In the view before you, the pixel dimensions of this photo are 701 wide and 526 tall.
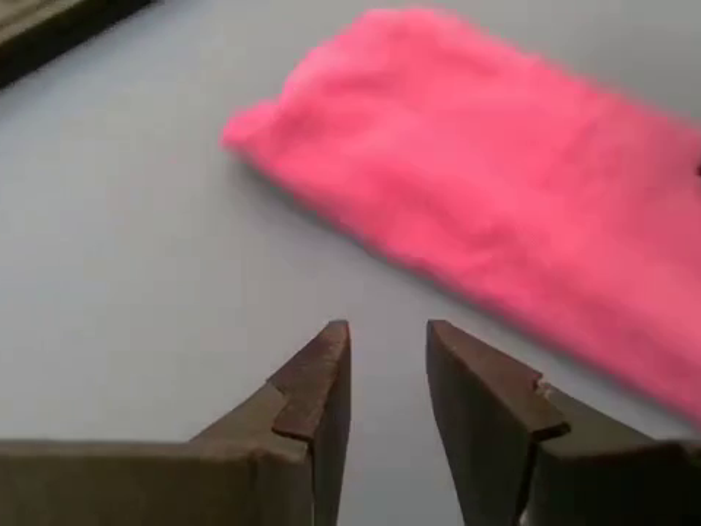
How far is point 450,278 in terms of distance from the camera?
16.0 cm

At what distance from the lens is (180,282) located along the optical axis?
0.161m

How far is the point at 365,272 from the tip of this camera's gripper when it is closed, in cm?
5.6

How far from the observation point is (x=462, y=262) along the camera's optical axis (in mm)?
162

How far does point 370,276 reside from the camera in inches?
6.36

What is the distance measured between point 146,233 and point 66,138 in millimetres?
67

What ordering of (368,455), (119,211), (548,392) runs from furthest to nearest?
(119,211), (368,455), (548,392)

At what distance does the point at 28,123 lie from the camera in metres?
0.203

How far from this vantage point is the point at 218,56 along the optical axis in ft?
0.737

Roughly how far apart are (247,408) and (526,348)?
0.370 ft

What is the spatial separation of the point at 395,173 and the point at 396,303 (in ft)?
0.161

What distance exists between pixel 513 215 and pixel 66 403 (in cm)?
15.6

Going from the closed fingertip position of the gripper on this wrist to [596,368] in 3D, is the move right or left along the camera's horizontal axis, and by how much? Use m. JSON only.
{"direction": "right", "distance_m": 0.069}

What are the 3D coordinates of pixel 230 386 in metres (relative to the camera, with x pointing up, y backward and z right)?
(-0.037, -0.142, -0.036)

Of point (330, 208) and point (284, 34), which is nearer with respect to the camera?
point (330, 208)

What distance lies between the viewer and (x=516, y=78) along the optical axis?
201 mm

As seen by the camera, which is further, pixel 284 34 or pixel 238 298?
pixel 284 34

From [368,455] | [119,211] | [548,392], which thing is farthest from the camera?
[119,211]

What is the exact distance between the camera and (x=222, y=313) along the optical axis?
0.508 feet

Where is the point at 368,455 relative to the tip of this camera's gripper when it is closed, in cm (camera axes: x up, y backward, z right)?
(-3.3, -2.2, -0.4)

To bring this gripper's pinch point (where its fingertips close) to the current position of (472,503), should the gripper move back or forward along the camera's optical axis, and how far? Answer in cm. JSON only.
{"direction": "back", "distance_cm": 3.1}

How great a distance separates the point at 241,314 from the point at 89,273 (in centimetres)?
5.8

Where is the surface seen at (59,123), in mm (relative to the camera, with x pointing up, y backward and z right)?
(60, -202, -126)

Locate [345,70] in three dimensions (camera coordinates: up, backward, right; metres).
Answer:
(0.078, -0.192, -0.002)

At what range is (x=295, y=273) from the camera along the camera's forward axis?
0.162 metres

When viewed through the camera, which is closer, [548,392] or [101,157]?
[548,392]

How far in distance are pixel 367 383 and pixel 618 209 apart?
0.112 meters
